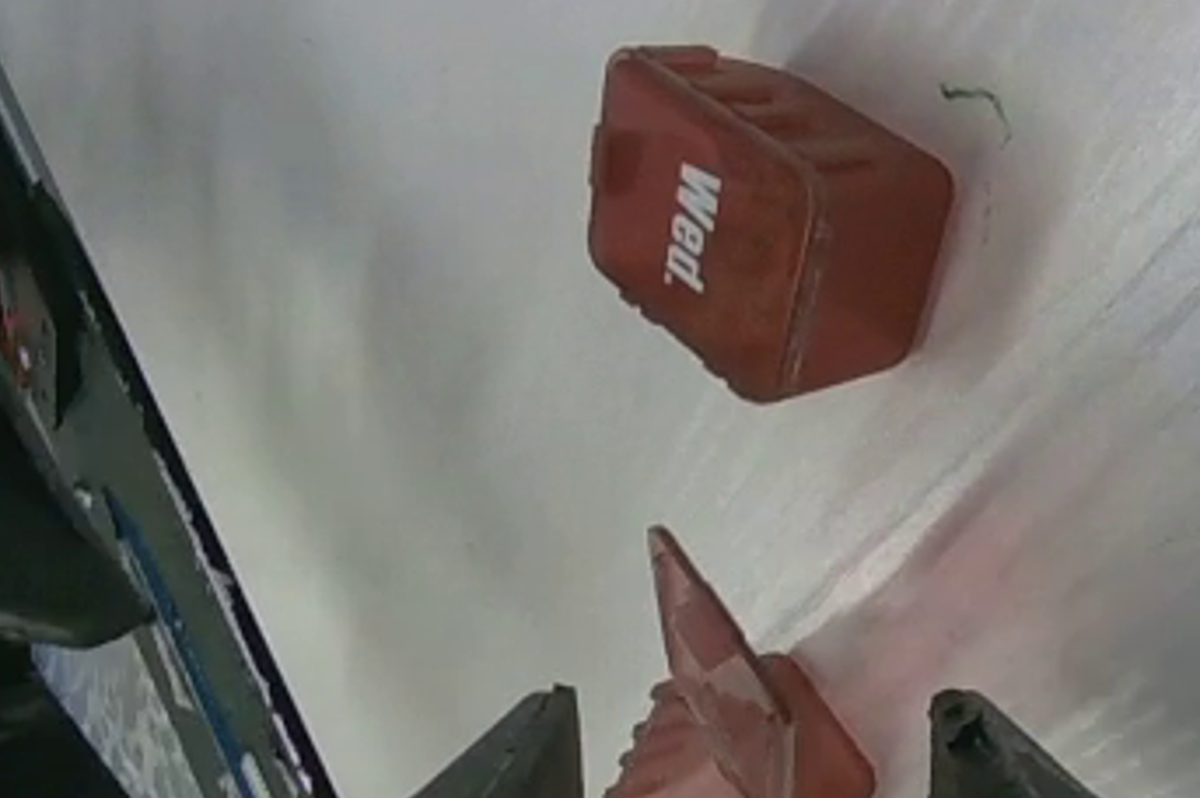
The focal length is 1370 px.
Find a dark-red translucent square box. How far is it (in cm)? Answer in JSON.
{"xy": [767, 225], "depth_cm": 14.0}
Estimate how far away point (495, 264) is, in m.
0.233
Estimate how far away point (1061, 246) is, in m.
0.140
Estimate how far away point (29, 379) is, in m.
0.514
